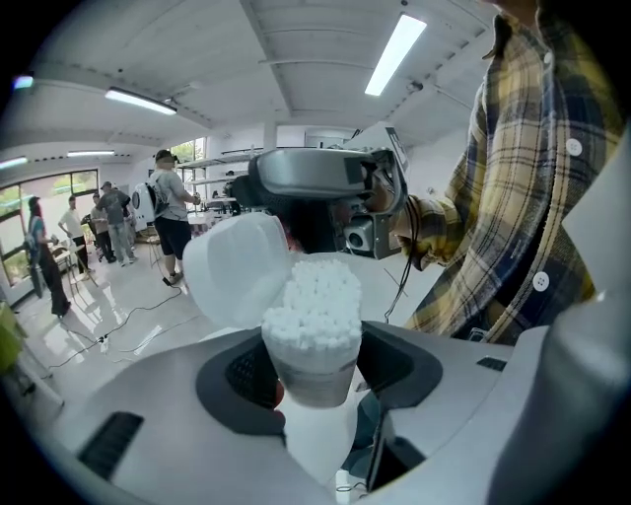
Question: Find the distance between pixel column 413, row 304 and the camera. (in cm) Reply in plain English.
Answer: From the lens, pixel column 413, row 304 is about 151.1 cm away.

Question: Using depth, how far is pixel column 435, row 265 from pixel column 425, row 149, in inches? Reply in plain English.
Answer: The segment joining pixel column 435, row 265 and pixel column 425, row 149 has a length of 114.0 in.

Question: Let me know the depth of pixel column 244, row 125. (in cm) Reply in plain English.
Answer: Looking through the camera, pixel column 244, row 125 is about 240.5 cm away.

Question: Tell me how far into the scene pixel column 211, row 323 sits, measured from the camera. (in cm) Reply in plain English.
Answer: The z-distance from the camera to pixel column 211, row 323 is 110.9 cm.

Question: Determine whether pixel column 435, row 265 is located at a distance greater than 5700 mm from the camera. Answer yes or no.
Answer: no

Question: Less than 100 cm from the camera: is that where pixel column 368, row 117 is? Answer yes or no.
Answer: no

